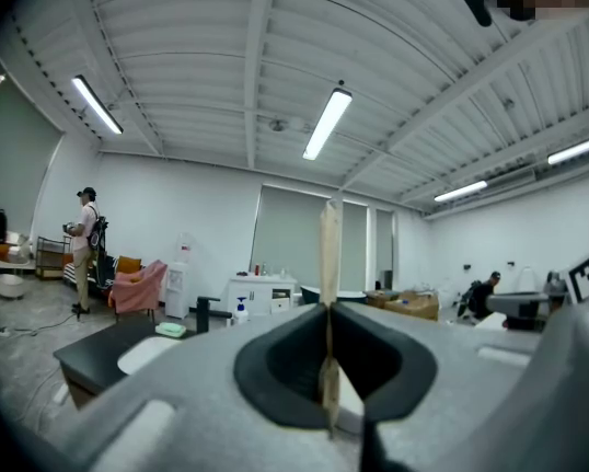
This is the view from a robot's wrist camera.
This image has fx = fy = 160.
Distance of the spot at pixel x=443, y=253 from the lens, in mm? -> 3458mm.
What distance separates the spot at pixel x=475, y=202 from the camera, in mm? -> 2384mm.
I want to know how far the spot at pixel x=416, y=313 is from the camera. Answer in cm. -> 188.4cm.
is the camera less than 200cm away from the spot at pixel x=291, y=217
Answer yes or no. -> No.
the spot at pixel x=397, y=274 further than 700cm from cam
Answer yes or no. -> No.
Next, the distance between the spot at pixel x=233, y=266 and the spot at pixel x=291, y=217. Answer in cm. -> 140.6cm.
